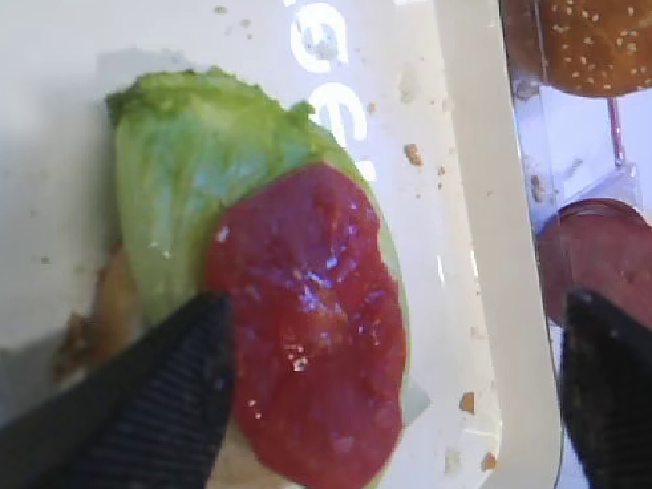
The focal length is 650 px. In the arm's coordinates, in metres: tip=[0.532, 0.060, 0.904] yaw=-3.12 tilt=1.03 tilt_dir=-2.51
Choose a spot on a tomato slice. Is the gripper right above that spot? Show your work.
Tomato slice: at (295, 258)
Spot straight below the gripper: (281, 329)
Gap right in the picture ≈ 0.005 m
Gap up in the picture ≈ 0.016 m
Picture right, in the arm's axes = (cos(yaw), sin(yaw)) = (cos(-3.12), sin(-3.12)) = (-1.000, -0.022)
Picture up, in the arm's axes = (-sin(yaw), cos(yaw)) = (0.022, -1.000)
Move = gap right · picture right + gap up · picture up = 0.005 · (-1.000, -0.022) + 0.016 · (0.022, -1.000) = (-0.005, -0.016) m
Target = tip + move = (0.532, 0.060) + (-0.005, -0.016) = (0.527, 0.044) m
Length of the move = √((-0.005)² + (-0.016)²) = 0.017 m
Lined up (within 0.02 m)? 0.017 < 0.02, so yes
